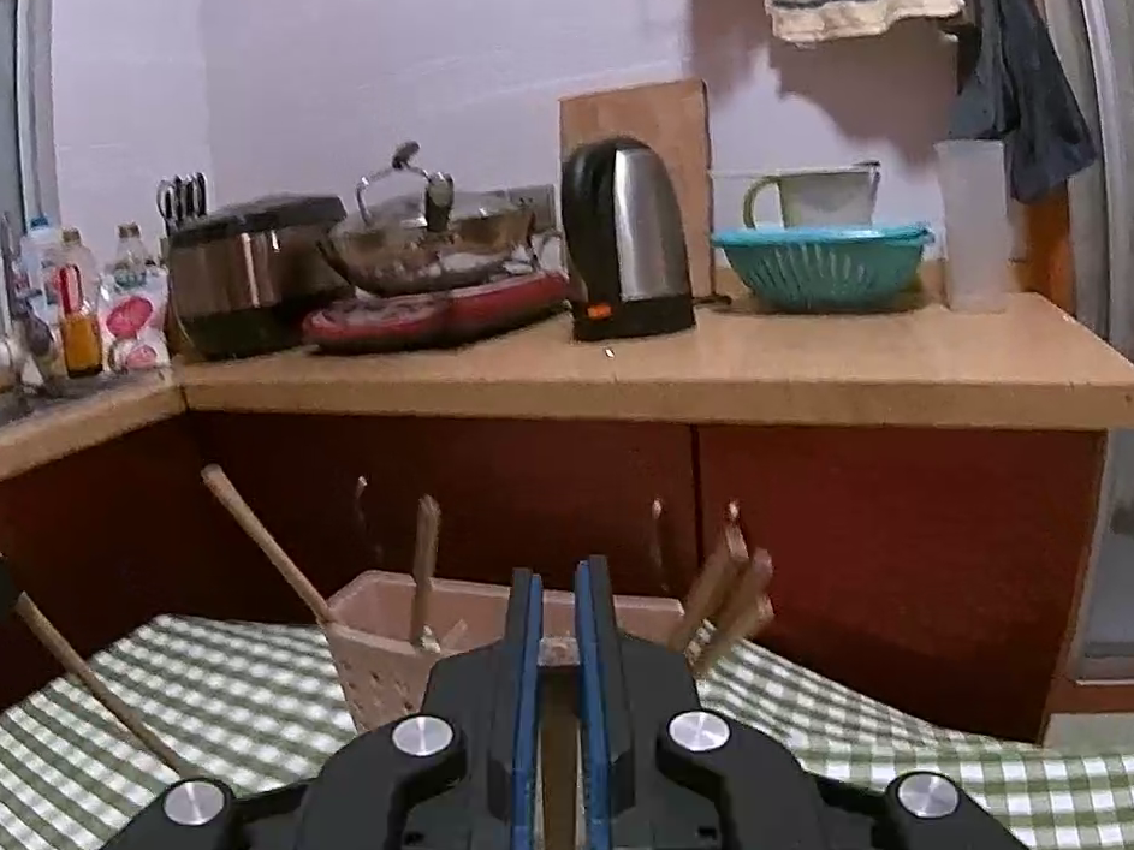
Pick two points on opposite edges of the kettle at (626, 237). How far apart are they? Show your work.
True span ≈ 13.9 cm
Opposite edges: (565, 245), (684, 230)
Span in pixels = √((684 − 565)² + (245 − 230)²) = 120 px
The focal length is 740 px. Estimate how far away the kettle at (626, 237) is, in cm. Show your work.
Depth = focal length × true span / span in pixels = 740 × 13.9 / 120 = 85.7 cm
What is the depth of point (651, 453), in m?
0.672
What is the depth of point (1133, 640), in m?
1.157
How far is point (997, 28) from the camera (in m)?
0.782
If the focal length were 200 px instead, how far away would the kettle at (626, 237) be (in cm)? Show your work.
Depth = focal length × true span / span in pixels = 200 × 13.9 / 120 = 23.2 cm
